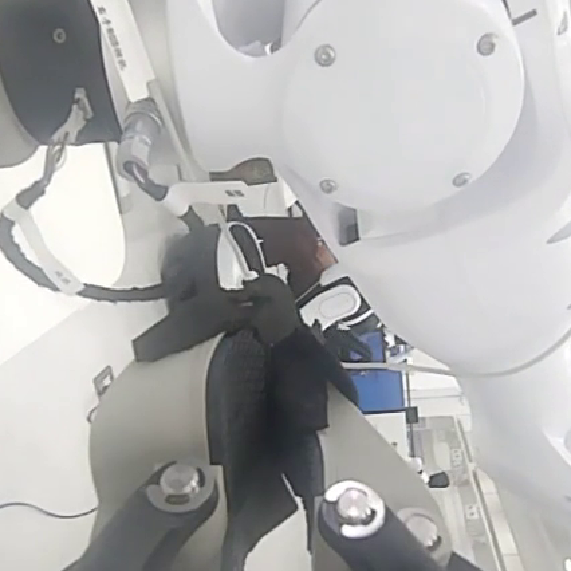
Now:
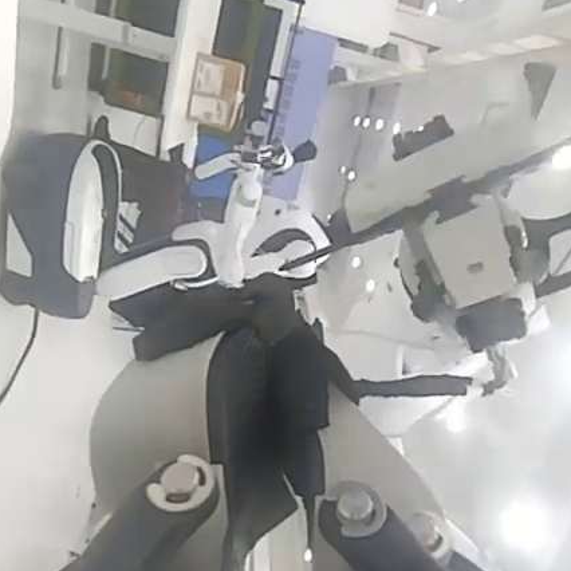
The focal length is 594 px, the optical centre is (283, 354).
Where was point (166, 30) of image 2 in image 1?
hidden
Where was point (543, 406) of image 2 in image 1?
out of view
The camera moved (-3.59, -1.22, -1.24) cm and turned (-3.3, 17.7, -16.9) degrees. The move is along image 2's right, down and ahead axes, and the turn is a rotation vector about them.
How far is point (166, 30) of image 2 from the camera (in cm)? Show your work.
In image 1: hidden, so can't triangulate
Depth by eye ≈ 270.5 cm
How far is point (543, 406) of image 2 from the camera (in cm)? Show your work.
In image 1: out of view, so can't triangulate
Depth by eye ≈ 549.1 cm
